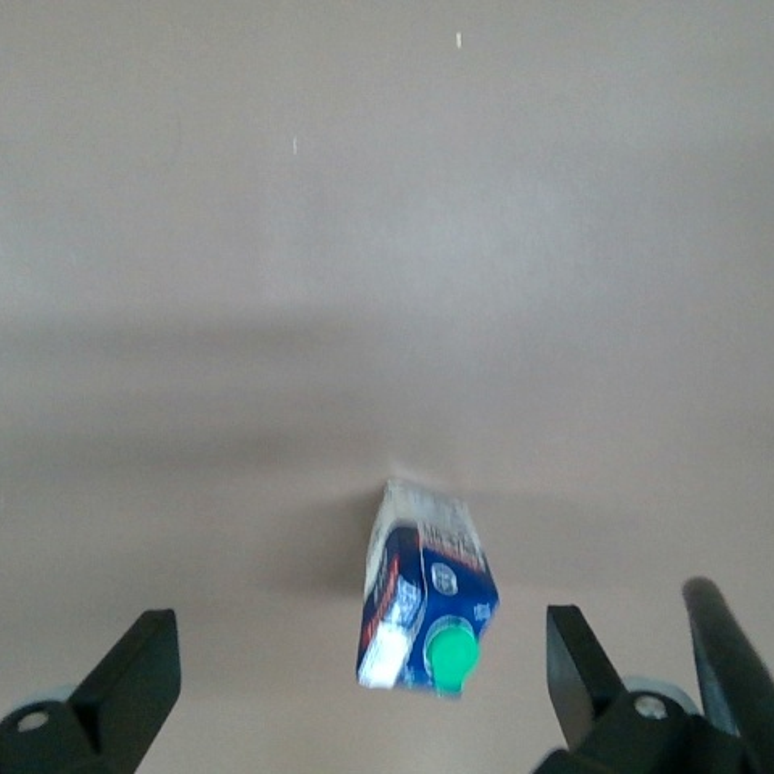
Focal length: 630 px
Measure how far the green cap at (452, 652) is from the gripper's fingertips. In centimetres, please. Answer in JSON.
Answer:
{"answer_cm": 22.7}
